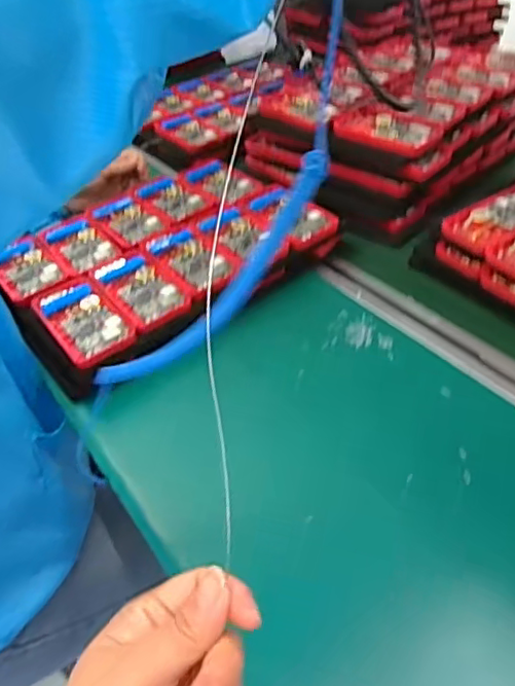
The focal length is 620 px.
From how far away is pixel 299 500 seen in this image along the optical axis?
575mm

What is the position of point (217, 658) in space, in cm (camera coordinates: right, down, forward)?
(-1.7, 13.4, 27.4)

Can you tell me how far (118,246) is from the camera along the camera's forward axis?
0.711 m

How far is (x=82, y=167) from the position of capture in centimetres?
32.0

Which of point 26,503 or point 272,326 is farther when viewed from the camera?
point 272,326

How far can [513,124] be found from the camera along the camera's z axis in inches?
34.47

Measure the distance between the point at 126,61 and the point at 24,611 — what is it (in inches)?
20.88

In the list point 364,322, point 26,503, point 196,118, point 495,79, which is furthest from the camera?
point 196,118

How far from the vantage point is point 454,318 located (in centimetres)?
63.4

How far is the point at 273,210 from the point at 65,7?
1.634 feet

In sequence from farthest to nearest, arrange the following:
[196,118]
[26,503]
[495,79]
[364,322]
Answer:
[196,118] → [495,79] → [364,322] → [26,503]

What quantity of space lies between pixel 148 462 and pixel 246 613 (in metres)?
0.325

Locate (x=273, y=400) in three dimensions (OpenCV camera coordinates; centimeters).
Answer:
(1.6, 5.5, 59.7)

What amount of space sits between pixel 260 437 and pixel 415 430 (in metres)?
0.144

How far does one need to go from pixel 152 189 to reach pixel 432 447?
1.613ft

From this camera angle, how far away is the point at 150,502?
589 mm

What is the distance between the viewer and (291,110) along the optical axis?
0.804m

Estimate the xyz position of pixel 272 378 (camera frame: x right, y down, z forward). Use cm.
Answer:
(1.5, 3.4, 60.3)

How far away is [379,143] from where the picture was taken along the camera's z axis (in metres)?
0.715

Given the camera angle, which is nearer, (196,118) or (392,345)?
(392,345)

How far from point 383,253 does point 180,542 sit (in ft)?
1.271

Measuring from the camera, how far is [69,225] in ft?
2.471

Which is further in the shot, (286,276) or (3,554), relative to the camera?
(286,276)
